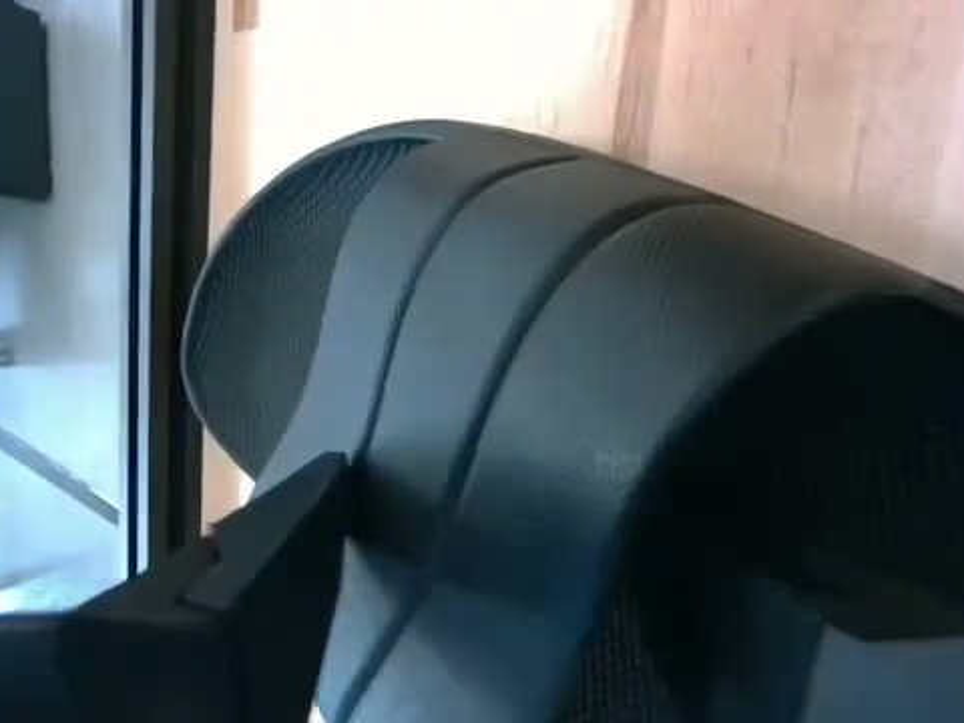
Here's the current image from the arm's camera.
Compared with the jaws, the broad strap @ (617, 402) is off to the right.
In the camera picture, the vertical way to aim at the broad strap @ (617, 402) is up.
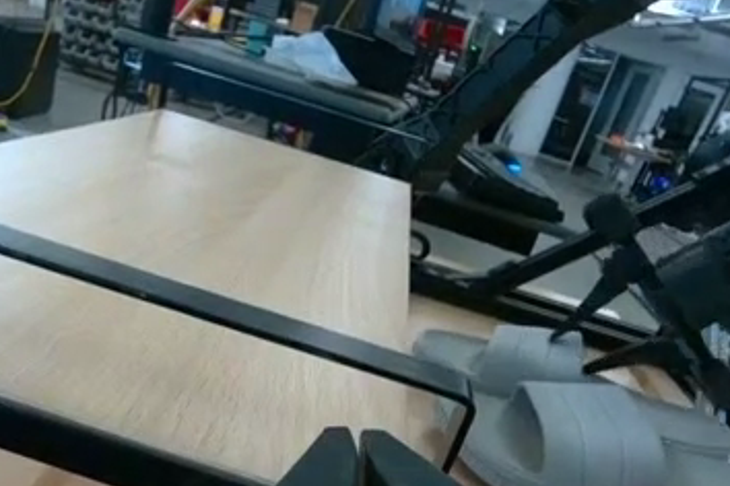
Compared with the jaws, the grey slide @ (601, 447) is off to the right.
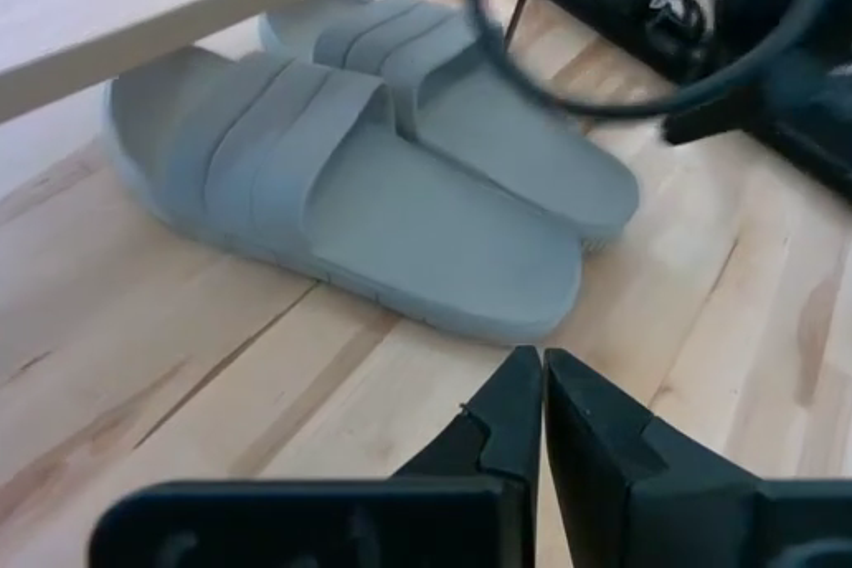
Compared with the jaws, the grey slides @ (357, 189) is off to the left.
